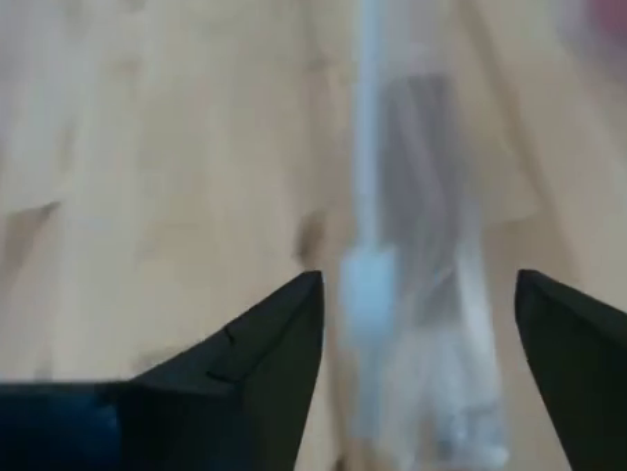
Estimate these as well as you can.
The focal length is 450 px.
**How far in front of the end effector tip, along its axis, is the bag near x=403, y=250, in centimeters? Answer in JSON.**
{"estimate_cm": 12.0}

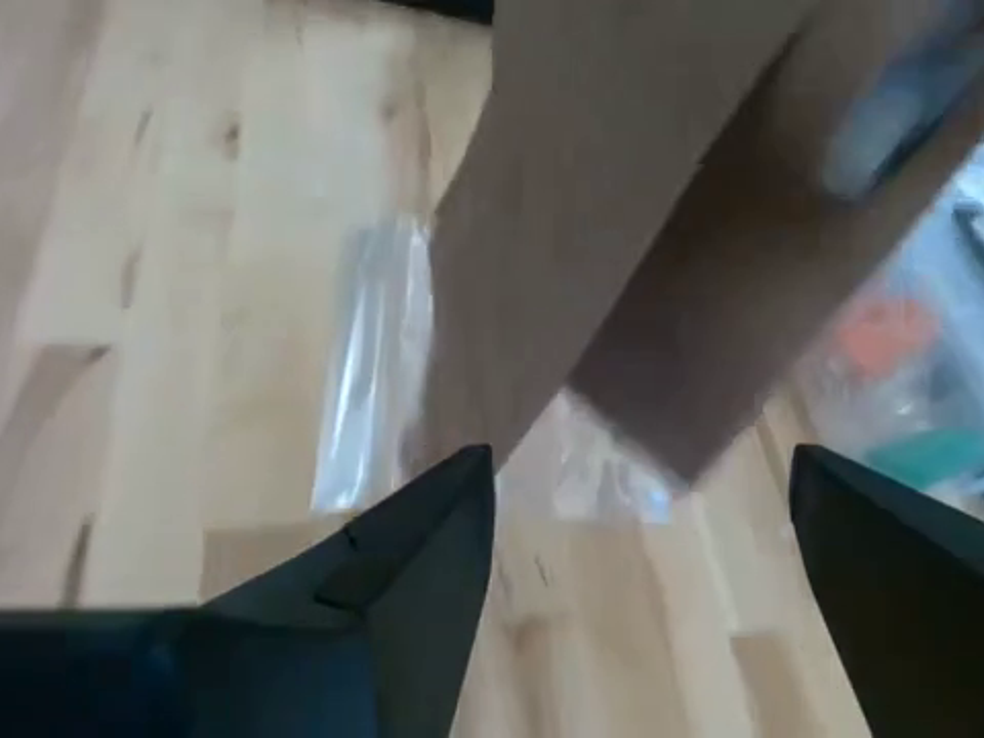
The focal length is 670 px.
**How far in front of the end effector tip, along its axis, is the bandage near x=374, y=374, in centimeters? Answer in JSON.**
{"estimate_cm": 26.5}

